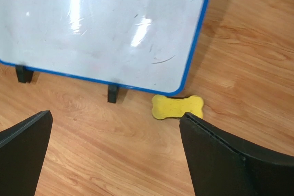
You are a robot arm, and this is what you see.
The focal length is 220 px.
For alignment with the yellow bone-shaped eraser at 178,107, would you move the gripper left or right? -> Right
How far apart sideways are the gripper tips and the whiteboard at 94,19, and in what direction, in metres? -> Left by 0.024 metres
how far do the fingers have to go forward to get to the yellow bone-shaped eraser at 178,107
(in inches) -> 4.2 inches
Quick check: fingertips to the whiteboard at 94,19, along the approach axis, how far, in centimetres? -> 15.0 centimetres
